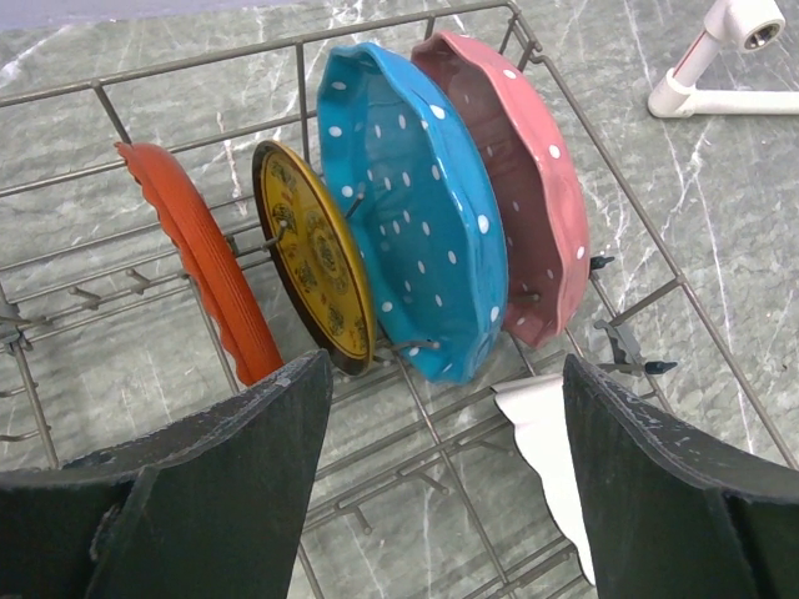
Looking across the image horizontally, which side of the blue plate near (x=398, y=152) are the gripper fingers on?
right
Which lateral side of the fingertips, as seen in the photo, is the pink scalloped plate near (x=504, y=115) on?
right
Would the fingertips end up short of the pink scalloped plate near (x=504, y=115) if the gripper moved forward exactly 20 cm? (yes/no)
no
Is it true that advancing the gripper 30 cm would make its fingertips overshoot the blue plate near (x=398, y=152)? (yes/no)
yes
